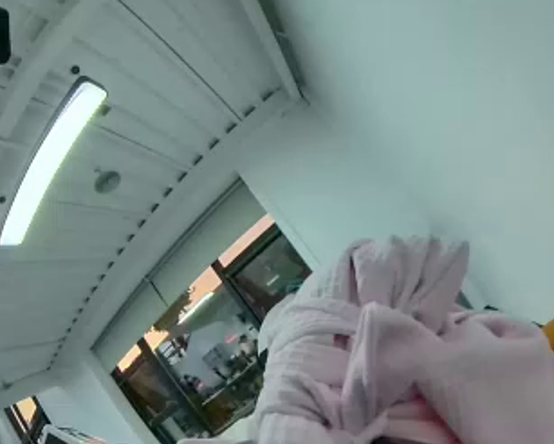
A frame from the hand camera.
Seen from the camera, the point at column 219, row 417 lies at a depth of 2.91 m.
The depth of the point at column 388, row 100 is 1.44 m.
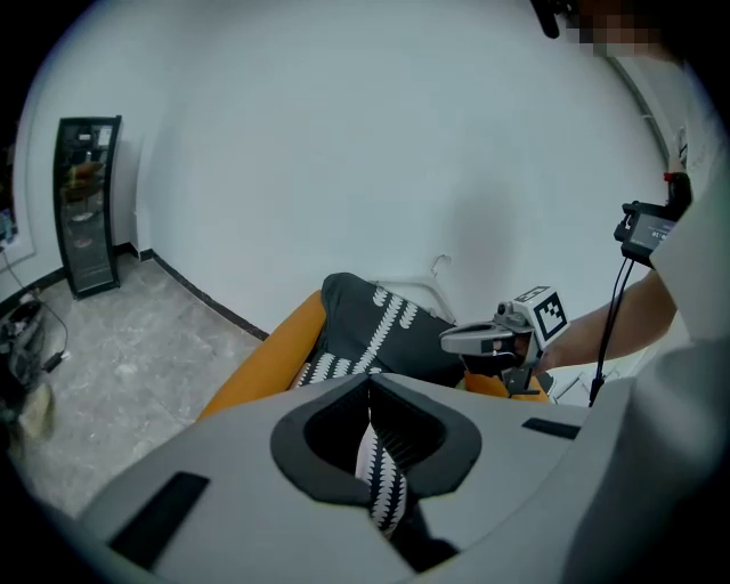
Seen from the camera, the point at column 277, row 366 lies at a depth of 0.36 m.
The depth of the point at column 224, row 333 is 0.86 m.
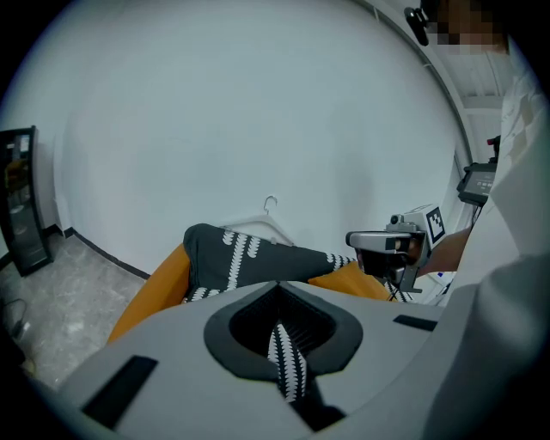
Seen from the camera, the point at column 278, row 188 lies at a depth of 0.60 m.
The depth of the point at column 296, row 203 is 0.63 m.
